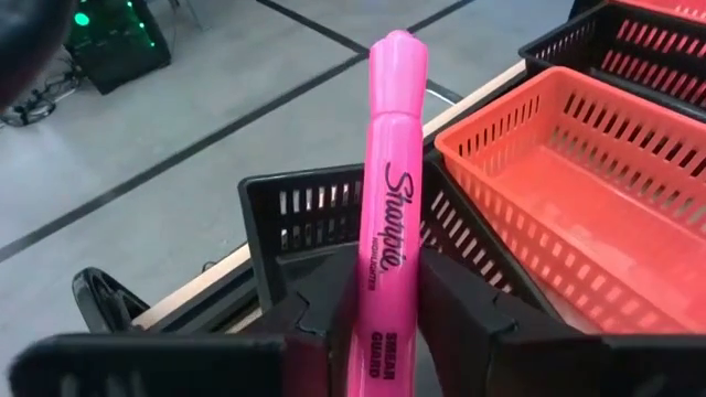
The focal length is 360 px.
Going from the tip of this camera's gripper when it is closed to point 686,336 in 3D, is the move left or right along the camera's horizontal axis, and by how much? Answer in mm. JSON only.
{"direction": "right", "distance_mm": 24}

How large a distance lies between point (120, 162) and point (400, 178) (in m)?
1.96

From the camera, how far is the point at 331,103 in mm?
1761

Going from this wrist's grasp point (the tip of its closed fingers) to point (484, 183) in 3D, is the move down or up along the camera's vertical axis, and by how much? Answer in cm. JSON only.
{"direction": "up", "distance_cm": 2.8}

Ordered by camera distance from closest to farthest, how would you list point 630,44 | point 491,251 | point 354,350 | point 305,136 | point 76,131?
1. point 354,350
2. point 491,251
3. point 630,44
4. point 305,136
5. point 76,131

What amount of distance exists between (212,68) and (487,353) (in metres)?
2.42

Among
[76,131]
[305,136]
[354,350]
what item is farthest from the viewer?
[76,131]

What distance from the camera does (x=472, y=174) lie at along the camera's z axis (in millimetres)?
183

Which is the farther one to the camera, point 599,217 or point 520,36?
point 520,36

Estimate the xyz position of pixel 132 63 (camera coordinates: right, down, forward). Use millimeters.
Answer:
(-1351, -841, 2148)

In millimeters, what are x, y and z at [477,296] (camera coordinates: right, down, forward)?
(25, 19, 73)

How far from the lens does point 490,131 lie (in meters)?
0.22

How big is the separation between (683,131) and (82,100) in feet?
8.84

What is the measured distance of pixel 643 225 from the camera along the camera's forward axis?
211mm

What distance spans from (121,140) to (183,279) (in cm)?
101.8

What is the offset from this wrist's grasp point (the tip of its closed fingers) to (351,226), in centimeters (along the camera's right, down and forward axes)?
(-1.2, -0.5, 9.3)

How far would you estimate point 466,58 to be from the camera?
6.152 ft

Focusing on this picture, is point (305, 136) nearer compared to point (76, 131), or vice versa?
point (305, 136)

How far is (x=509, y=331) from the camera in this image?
0.196ft

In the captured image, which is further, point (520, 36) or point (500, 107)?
point (520, 36)

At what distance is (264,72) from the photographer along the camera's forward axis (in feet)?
6.71

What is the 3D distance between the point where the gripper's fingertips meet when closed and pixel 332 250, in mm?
99

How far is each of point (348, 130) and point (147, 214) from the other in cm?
91.3

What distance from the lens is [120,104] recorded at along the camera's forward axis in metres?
2.03

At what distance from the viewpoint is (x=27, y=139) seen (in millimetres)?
1924

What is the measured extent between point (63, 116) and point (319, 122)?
5.089 feet

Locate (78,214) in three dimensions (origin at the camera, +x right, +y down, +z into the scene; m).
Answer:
(-1.179, 0.054, 1.507)
